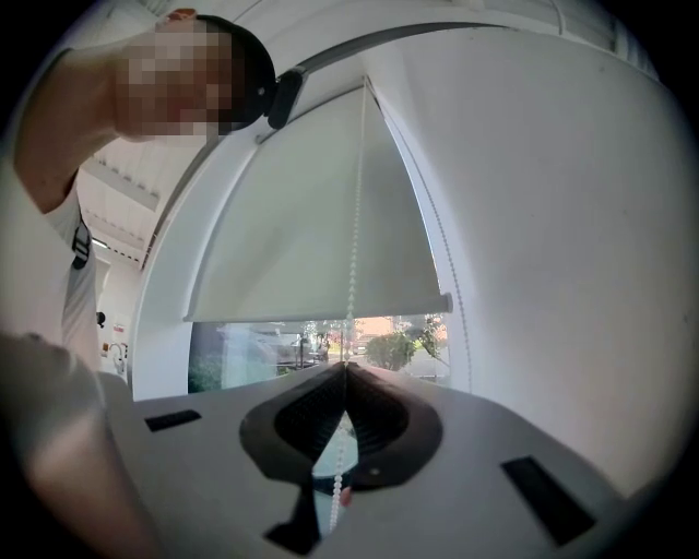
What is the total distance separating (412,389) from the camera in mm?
68

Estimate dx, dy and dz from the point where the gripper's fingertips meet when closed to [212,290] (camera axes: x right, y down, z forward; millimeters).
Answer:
(-379, -26, 280)

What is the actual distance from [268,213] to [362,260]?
0.315m

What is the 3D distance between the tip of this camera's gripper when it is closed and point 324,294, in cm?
14.1

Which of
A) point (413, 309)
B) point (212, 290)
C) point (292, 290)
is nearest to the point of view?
point (413, 309)

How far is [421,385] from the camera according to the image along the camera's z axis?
70 millimetres

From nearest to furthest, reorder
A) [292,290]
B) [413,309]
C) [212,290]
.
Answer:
1. [413,309]
2. [292,290]
3. [212,290]

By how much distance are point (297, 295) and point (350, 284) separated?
0.306ft

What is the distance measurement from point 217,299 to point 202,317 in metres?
0.097

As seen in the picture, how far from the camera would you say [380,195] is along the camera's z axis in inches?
10.05

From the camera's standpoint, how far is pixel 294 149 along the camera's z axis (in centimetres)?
48.4

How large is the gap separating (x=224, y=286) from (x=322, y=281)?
0.301m

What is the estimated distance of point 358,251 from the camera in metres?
0.237

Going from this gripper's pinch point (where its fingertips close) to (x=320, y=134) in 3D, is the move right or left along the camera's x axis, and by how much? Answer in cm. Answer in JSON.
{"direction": "left", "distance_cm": 9.0}

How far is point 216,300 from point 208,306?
0.179 feet

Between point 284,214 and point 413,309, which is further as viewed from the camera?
point 284,214

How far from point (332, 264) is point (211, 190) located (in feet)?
2.526

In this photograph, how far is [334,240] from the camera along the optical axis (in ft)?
0.862

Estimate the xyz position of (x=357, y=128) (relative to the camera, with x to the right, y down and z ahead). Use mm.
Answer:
(24, -441, 372)

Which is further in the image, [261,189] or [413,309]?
[261,189]

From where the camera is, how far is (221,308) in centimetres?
34.1

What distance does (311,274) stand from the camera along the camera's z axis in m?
0.262

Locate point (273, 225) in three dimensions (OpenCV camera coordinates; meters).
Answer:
(-0.178, -0.132, 0.358)

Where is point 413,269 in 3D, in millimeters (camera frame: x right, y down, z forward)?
(80, -15, 197)

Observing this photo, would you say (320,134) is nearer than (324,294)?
No

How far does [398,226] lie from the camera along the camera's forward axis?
0.227m
